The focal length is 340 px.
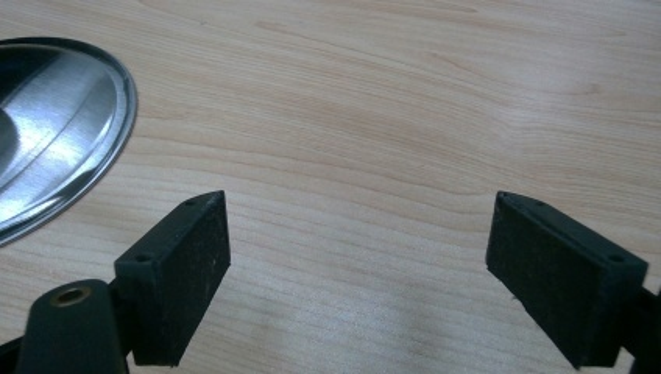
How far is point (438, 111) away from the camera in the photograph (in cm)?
18.5

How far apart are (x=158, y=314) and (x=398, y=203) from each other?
0.112 metres

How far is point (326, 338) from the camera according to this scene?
0.124 meters

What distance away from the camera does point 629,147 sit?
0.174 metres

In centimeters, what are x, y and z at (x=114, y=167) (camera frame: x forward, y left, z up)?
(16.2, 10.4, 0.9)

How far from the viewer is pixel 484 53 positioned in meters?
0.211

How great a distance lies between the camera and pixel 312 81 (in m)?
0.195

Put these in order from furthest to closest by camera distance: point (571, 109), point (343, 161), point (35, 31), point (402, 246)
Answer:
point (35, 31) > point (571, 109) > point (343, 161) > point (402, 246)

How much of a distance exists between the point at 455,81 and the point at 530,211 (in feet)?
0.447

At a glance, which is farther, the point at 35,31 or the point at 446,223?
the point at 35,31

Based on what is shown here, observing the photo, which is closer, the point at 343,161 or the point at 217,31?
the point at 343,161

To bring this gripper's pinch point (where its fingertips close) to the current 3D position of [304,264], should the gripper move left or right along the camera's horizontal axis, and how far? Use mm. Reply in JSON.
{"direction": "left", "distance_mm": 19}

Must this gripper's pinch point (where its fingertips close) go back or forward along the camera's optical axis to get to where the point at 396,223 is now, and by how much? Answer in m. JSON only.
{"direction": "forward", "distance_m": 0.037}

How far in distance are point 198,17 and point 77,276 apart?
176mm

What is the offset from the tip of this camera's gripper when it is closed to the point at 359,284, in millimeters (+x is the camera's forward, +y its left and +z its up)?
(22, -3, -32)

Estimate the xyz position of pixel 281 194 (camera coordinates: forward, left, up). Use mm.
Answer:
(156, 22, -3)

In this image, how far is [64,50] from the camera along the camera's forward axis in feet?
0.662

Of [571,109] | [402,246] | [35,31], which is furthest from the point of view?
[35,31]

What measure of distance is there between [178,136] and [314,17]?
0.124 meters

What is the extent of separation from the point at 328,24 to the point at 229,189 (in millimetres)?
137

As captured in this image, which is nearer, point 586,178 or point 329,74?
point 586,178

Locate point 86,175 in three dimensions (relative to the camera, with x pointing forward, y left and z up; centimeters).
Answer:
(15.7, 11.4, 0.5)

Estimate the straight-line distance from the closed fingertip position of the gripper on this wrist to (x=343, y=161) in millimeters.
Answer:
57

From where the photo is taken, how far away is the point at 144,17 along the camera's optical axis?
8.88 inches

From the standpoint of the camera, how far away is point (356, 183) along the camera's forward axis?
0.524 ft

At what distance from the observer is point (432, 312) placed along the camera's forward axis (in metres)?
0.129

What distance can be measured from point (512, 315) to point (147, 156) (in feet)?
0.577
